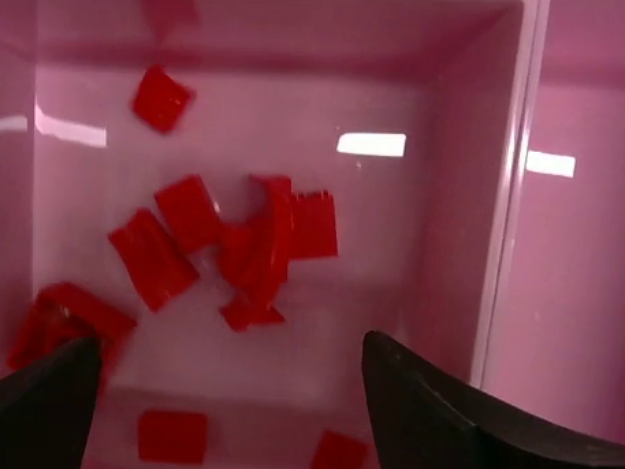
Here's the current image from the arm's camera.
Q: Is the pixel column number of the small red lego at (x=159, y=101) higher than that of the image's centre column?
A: no
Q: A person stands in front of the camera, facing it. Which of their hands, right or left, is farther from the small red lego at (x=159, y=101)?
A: left
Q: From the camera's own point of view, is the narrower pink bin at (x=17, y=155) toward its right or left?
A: left
